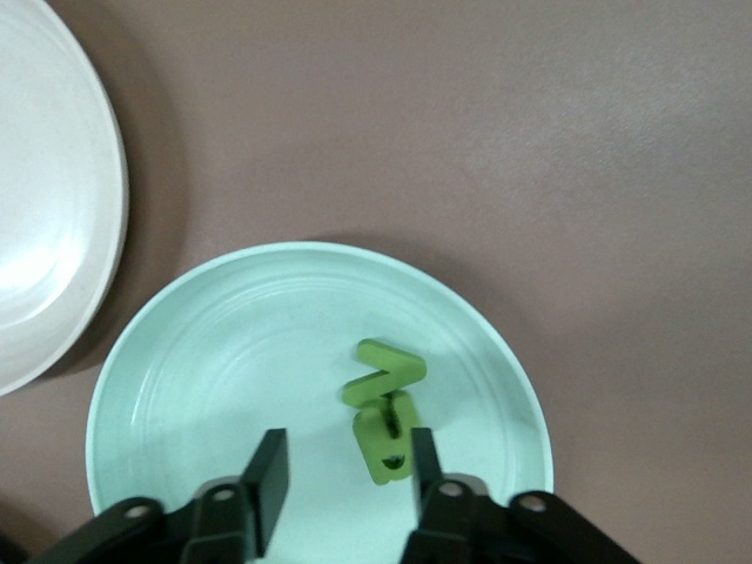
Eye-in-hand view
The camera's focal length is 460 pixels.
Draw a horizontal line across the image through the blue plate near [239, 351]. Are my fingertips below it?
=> Yes.
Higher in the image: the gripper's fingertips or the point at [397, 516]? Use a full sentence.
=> In the image, the gripper's fingertips appear higher than the point at [397, 516].
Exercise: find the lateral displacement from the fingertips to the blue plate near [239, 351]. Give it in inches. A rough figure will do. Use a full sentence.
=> Seen from the wrist camera, the blue plate near [239, 351] is offset from the fingertips by 2 in left.
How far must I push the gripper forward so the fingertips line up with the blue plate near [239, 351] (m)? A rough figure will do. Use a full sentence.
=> To be level with the blue plate near [239, 351], the gripper must still advance 0.05 m.
